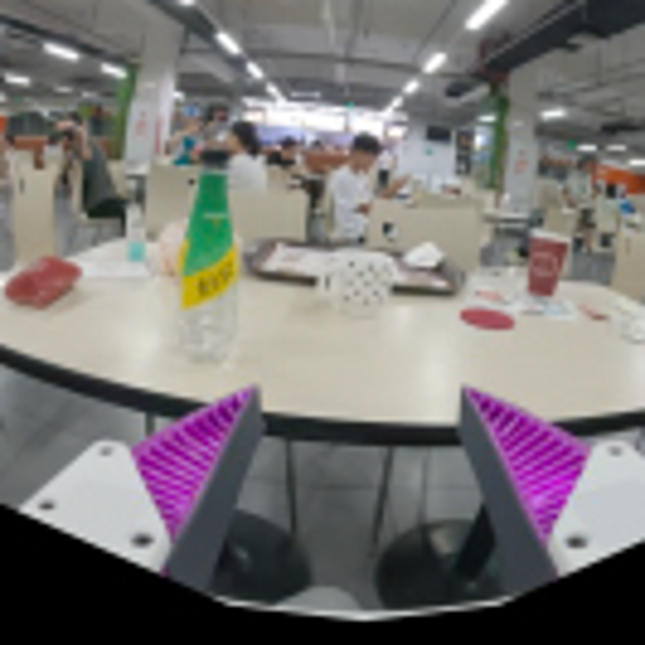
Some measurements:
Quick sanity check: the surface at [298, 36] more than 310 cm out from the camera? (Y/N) Y
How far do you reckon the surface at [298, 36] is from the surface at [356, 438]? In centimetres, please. 775.0 cm
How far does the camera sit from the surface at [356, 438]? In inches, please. 14.2 in
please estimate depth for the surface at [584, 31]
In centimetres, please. 330.6 cm
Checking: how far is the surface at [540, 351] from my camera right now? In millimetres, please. 509 mm
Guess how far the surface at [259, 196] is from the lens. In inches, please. 44.5 in
